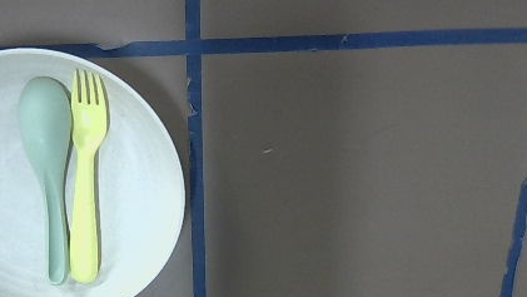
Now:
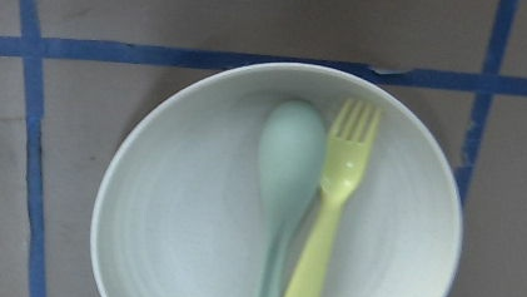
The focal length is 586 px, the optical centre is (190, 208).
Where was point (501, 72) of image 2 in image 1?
[201, 36]
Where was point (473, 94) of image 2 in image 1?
[185, 57]
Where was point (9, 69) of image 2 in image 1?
out of view
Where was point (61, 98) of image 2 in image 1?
out of view
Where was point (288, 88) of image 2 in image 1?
[31, 69]
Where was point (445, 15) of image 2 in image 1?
out of view
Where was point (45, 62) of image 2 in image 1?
out of view
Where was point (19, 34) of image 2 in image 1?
out of view
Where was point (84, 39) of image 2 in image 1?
out of view
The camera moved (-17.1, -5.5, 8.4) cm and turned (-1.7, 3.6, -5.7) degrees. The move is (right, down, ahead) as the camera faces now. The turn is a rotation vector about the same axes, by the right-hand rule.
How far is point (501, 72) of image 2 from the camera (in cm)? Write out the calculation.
In image 1: (201, 36)
Lens distortion: small
Without the rotation = (201, 36) rotated by (1.7, -3.6, 5.7) degrees = (182, 17)
Disparity in x = 182 - 501 = -319 px
Pixels from centre = 182 - 190 = -8 px
Depth = (focal length * move right - pixels from centre * move ahead) / disparity = (586 * (-17.1) - (-8) * 8.4) / (-319) = (-10020.6 - (-67.2)) / (-319) = -9953.4 / (-319) = 31.2 cm
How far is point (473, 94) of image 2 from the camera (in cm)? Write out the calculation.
In image 1: (185, 57)
Lens distortion: small
Without the rotation = (185, 57) rotated by (1.7, -3.6, 5.7) degrees = (164, 36)
Disparity in x = 164 - 473 = -309 px
Pixels from centre = 164 - 190 = -26 px
Depth = (focal length * move right - pixels from centre * move ahead) / disparity = (586 * (-17.1) - (-26) * 8.4) / (-309) = (-10020.6 - (-218.4)) / (-309) = -9802.2 / (-309) = 31.7 cm
